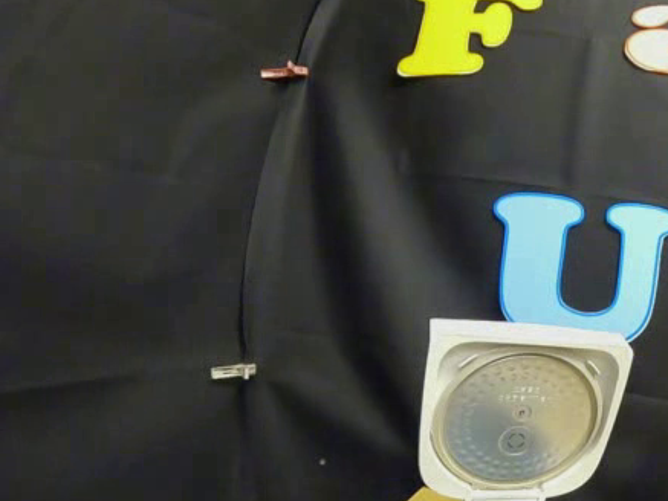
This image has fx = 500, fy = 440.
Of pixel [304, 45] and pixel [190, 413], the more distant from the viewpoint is pixel [304, 45].
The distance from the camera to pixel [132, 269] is 816 mm.
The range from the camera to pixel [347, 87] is 1040 mm.
